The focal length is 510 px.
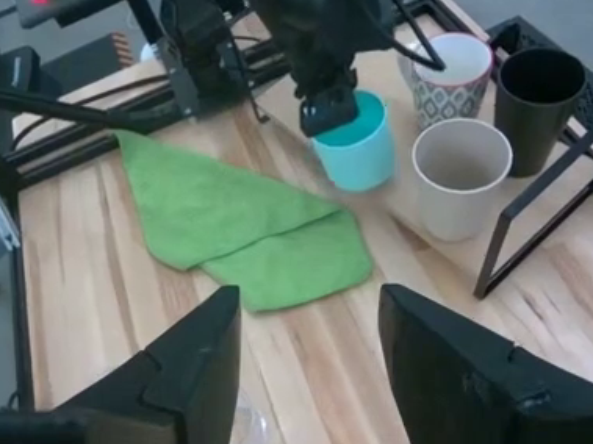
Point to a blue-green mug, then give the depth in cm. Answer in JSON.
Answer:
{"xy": [355, 146], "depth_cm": 53.1}

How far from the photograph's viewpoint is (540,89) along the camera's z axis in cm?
53.8

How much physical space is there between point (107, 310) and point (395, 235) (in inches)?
15.06

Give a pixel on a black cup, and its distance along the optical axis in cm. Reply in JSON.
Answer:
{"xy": [537, 91], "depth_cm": 54.1}

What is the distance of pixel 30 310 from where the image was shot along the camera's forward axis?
0.673m

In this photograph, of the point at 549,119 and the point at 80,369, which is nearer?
the point at 549,119

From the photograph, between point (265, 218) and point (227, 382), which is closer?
point (227, 382)

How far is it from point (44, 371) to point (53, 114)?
36.7cm

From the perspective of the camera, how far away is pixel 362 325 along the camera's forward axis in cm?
58.5

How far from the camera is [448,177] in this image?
21.10 inches

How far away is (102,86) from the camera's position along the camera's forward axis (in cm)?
88.8

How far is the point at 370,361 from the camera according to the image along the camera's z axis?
22.17 inches

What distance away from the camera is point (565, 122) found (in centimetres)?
51.6

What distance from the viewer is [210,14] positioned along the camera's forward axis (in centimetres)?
67.7

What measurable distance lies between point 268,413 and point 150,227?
0.986 ft

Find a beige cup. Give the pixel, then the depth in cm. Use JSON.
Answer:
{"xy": [459, 174], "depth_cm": 53.2}

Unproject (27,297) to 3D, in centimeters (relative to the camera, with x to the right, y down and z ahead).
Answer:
(-37.7, 10.6, 68.5)

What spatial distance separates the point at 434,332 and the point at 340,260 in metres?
0.545

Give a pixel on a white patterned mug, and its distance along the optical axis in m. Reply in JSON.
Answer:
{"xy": [449, 72], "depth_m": 0.562}

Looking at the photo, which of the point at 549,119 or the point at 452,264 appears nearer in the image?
the point at 549,119

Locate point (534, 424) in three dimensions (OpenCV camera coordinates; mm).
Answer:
(26, 22, 57)
